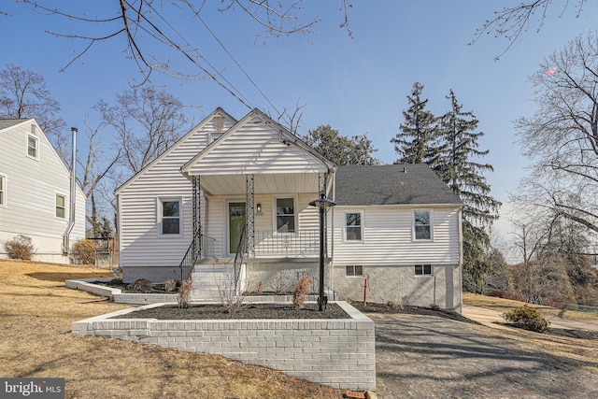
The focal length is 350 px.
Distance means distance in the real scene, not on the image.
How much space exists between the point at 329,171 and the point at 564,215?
15.7 meters

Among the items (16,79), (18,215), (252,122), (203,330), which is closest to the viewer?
(203,330)

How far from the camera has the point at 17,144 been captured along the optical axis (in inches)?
688

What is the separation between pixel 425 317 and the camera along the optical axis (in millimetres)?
10500

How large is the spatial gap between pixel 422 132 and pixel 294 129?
2198 cm

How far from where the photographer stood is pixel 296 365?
4801 millimetres

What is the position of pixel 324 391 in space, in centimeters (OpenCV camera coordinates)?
(33, 247, 455)

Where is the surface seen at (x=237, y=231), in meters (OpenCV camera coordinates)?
(-2.31, 1.20, 13.38)

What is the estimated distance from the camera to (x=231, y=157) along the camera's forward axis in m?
10.6

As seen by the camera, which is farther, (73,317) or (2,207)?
(2,207)

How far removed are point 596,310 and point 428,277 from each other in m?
13.4

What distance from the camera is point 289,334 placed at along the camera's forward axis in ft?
16.0

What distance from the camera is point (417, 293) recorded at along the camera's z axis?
14203 mm

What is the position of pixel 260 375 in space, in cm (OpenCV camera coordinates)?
(-50, 227, 458)

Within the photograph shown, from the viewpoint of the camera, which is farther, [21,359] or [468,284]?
[468,284]

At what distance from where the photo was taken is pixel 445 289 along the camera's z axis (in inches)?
560

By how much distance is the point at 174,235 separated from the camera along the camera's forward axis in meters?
13.3

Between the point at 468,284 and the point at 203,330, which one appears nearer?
the point at 203,330

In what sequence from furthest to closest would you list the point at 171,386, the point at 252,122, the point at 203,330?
1. the point at 252,122
2. the point at 203,330
3. the point at 171,386

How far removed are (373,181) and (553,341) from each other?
9.17m

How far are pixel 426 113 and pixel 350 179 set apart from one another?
19.2 meters

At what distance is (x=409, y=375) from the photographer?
208 inches

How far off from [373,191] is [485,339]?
860cm
